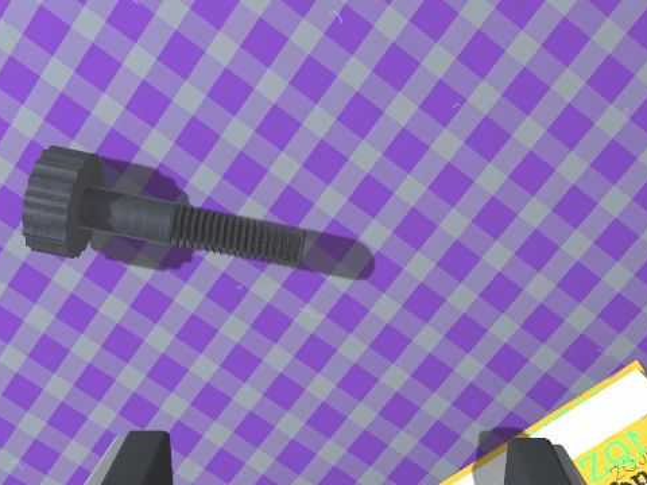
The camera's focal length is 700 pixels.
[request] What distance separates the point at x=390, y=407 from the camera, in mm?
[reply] ~218 millimeters
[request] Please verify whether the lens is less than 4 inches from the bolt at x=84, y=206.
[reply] no
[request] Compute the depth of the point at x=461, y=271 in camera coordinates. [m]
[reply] ~0.206 meters
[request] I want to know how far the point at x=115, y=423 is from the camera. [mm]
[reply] ~221 millimeters
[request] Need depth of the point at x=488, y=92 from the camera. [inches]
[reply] ~7.6 inches
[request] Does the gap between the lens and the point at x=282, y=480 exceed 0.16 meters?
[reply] yes
